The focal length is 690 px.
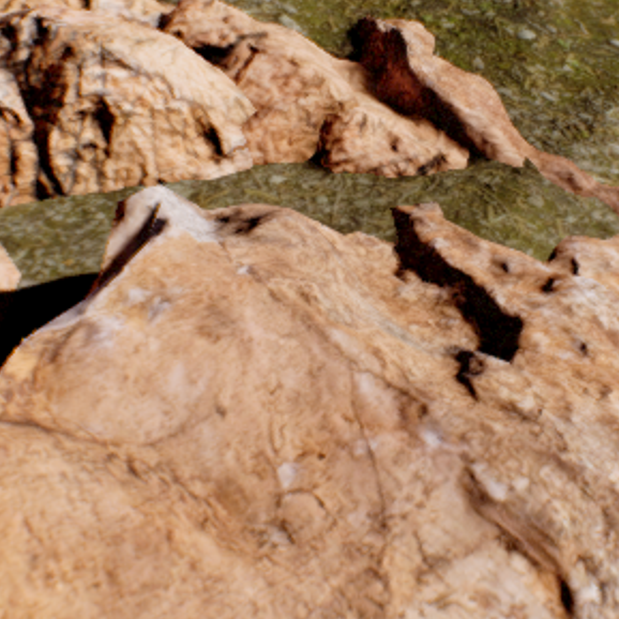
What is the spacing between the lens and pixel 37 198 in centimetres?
3244

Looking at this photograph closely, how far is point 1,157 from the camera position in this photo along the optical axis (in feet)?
105

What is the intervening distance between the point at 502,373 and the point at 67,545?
1090 centimetres

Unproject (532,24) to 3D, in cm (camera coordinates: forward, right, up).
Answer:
(4426, 1581, 2018)

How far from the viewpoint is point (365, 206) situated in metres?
32.0

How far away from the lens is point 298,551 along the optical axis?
15.5 m

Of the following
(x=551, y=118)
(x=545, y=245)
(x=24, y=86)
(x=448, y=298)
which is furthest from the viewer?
(x=551, y=118)

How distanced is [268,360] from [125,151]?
17.9 m

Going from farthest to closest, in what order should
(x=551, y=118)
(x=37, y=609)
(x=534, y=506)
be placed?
(x=551, y=118) → (x=534, y=506) → (x=37, y=609)

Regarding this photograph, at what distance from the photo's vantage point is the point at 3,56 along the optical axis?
3250 cm

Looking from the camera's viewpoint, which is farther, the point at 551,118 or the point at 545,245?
the point at 551,118

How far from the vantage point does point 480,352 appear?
72.0 ft

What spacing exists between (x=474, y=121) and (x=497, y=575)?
25407mm

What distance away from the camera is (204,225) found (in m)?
24.2

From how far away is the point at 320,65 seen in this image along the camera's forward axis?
3772 cm

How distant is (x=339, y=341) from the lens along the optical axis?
19.3 metres

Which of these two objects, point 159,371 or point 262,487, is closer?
point 262,487

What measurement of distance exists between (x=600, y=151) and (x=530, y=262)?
1252cm

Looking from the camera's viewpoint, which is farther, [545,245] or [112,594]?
[545,245]

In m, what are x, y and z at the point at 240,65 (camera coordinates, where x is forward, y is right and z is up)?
(37.87, -3.79, 13.89)

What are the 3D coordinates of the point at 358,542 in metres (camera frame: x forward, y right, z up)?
(15.72, 1.20, -4.77)

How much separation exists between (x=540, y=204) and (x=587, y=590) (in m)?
20.2

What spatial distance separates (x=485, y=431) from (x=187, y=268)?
378 inches
